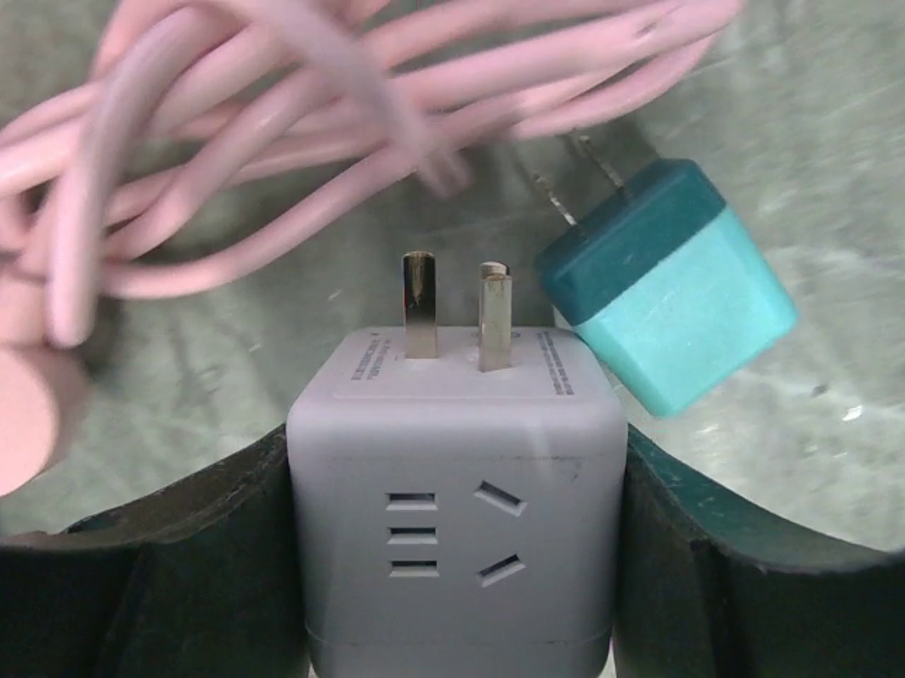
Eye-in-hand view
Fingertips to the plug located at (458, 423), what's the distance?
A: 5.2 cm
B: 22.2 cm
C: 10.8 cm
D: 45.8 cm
A
